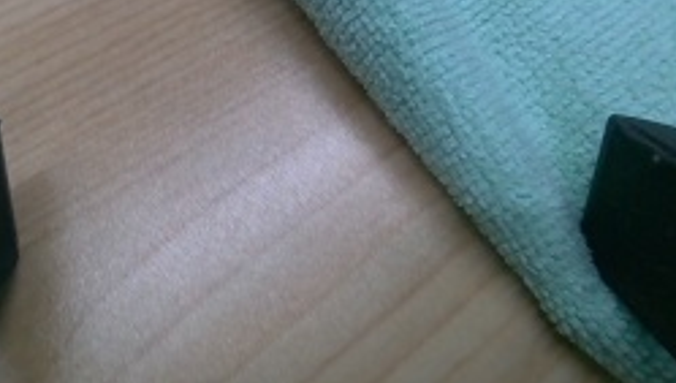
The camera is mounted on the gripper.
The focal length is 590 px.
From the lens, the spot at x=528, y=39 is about 4 inches away.
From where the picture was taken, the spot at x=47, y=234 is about 4 inches away.
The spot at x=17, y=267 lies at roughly 4 inches from the camera.
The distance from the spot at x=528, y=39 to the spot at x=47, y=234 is 3 inches.
